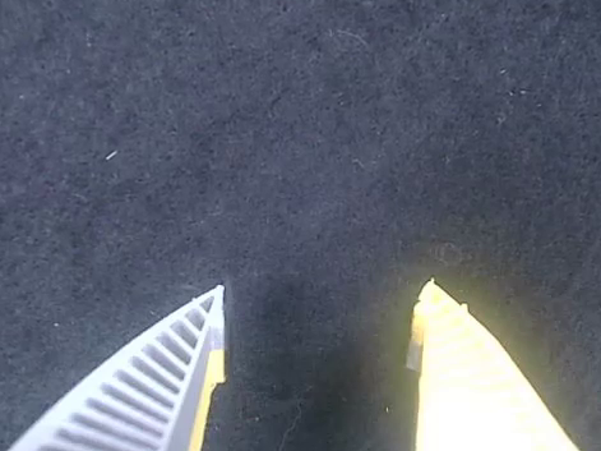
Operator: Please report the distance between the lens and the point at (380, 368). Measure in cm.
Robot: 16.3 cm.
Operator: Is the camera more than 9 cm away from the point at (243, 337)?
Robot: Yes.
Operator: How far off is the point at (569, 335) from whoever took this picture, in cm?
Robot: 17.1 cm.
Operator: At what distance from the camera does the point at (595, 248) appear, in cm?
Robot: 16.9 cm.
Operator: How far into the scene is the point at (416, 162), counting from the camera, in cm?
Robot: 15.7 cm.
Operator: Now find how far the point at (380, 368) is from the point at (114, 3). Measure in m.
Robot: 0.118 m.
